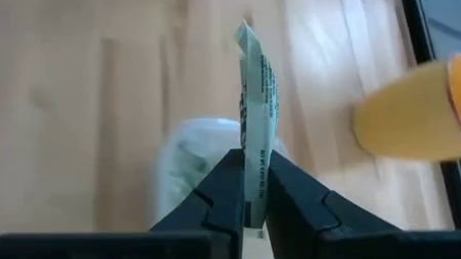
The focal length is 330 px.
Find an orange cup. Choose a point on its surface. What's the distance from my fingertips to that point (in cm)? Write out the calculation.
Where the fingertips would meet: pixel (260, 167), depth ~ 10.9 cm
Orange cup: pixel (429, 118), depth ~ 26.3 cm
Forward = object depth - fingertip depth = 26.3 - 10.9 = 15.4 cm
Right of the fingertips ~ 15.0 cm
Down from the fingertips ~ -1.3 cm
Total distance = sqrt(forward**2 + right**2 + down**2) = sqrt(15.4**2 + 15.0**2 + (-1.3)**2) = 21.5 cm
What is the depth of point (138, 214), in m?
0.21
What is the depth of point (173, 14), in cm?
26.1
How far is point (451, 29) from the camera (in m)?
2.65
